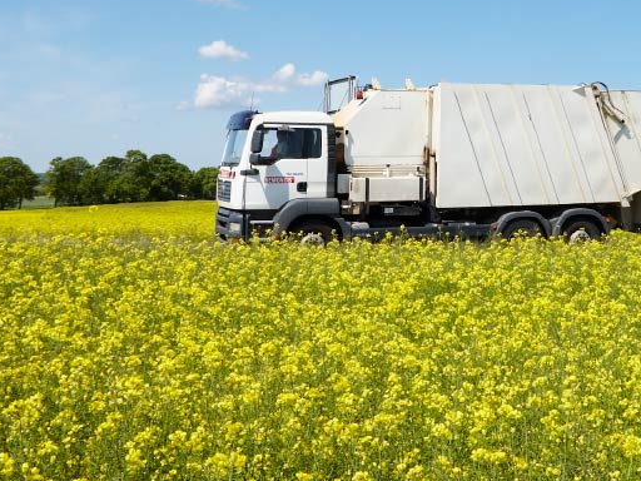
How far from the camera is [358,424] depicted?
691 centimetres

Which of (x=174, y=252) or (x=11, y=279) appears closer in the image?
(x=11, y=279)

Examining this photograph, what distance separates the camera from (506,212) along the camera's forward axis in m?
21.7

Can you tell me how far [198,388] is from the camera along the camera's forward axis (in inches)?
322

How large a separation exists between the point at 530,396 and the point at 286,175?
13945 millimetres

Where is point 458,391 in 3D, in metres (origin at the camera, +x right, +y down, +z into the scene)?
(1.04, 1.11, 7.42)

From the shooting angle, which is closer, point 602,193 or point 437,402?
point 437,402

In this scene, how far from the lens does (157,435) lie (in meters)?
7.21

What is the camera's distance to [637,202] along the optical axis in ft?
75.1

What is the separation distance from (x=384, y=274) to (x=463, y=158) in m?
7.55

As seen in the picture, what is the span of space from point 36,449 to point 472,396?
2867 mm

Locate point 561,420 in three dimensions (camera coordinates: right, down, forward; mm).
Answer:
(1683, 1268, 6890)

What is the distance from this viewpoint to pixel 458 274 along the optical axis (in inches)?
552

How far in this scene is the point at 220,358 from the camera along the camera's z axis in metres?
8.94

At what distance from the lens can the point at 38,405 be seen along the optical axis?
24.5ft

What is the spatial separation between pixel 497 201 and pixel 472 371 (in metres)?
13.4

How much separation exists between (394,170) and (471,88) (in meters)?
2.45

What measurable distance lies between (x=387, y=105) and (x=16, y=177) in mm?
44653

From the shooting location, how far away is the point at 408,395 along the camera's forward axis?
7618mm

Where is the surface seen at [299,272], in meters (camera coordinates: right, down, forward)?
(-0.17, 0.43, 14.46)

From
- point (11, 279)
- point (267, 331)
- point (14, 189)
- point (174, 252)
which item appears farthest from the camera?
point (14, 189)

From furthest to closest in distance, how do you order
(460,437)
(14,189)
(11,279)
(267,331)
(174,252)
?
(14,189), (174,252), (11,279), (267,331), (460,437)

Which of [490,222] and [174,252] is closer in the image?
[174,252]
